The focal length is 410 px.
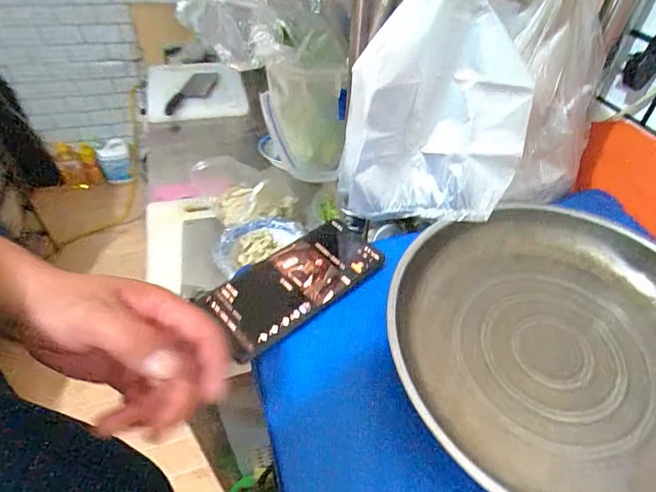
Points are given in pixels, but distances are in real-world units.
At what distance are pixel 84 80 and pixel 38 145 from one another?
1.444 ft

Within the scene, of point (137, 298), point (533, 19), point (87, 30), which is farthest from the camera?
point (87, 30)

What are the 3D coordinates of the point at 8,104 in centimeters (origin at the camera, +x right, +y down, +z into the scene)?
(-148.2, -65.9, 203.0)

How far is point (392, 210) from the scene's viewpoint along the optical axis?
406mm

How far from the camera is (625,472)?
268mm

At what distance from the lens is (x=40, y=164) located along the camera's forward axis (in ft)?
7.164

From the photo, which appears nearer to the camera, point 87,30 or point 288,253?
point 288,253

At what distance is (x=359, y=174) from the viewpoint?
0.372 meters

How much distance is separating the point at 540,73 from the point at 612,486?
34.5 centimetres

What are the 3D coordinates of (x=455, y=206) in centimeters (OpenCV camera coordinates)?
(12.1, -3.7, 37.9)

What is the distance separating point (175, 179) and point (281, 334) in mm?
972

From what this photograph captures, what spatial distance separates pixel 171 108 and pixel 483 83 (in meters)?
1.152

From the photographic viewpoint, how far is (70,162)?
218.2cm

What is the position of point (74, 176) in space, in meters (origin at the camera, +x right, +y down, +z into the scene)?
(-1.309, -0.362, 2.235)

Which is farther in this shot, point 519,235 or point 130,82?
point 130,82

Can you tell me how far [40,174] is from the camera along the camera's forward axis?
87.76 inches

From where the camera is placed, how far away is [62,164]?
85.47 inches

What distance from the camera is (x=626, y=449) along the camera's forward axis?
0.279 metres

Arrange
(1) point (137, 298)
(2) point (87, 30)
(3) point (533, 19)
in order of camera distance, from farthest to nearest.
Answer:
(2) point (87, 30) → (3) point (533, 19) → (1) point (137, 298)

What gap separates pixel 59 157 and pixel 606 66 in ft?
7.896

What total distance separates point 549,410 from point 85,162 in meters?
2.406

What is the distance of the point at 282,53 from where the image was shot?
0.434 metres

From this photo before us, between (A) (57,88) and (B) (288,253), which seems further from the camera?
(A) (57,88)
